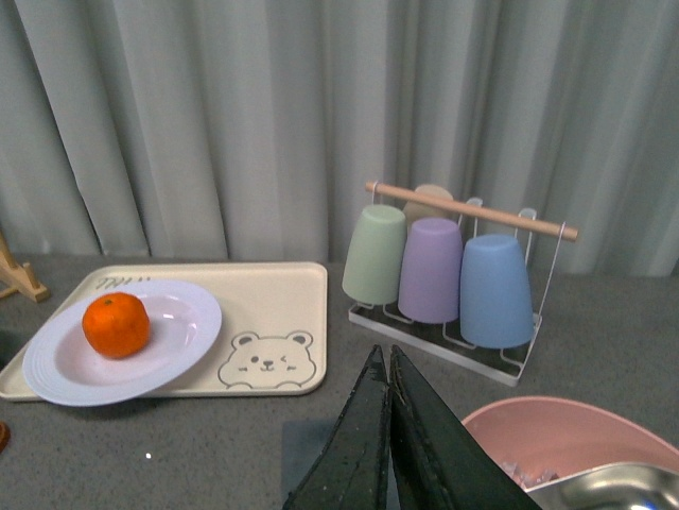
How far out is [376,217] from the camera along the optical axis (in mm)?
491

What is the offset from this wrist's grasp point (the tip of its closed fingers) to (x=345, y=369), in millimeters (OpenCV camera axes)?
(-1, 108, 406)

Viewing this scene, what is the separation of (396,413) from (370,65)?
575 millimetres

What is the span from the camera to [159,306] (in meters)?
0.594

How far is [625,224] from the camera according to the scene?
2.212 ft

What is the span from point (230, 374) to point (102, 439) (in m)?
0.141

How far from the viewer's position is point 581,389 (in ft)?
1.555

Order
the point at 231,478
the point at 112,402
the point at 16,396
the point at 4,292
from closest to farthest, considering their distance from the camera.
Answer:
1. the point at 231,478
2. the point at 112,402
3. the point at 16,396
4. the point at 4,292

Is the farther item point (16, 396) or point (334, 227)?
point (334, 227)

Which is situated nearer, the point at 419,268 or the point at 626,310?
the point at 419,268

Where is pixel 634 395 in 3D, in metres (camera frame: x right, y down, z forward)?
(0.329, 0.151, 0.466)

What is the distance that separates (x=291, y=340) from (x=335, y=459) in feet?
1.613

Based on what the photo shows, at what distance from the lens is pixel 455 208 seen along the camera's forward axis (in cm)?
48.8

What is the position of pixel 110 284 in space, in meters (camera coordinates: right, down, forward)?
(-0.365, 0.038, 0.669)

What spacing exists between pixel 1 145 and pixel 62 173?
0.087 m

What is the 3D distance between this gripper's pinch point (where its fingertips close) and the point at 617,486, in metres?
0.299

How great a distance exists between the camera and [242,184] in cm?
66.4

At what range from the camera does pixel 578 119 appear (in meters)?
0.620

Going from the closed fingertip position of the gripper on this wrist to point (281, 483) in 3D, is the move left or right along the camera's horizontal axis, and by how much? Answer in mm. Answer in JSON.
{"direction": "left", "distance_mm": 59}

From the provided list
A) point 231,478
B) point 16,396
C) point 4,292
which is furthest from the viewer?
point 4,292

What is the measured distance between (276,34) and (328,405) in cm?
46.1

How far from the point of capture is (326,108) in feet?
2.041

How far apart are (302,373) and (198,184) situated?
34.4 cm

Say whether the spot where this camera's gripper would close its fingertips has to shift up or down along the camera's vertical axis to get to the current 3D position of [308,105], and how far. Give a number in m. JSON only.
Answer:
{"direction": "up", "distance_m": 0.242}

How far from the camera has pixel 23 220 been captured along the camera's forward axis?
0.717m

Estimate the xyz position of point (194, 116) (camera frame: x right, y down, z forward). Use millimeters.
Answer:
(-209, -207, 605)

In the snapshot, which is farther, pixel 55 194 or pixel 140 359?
pixel 55 194
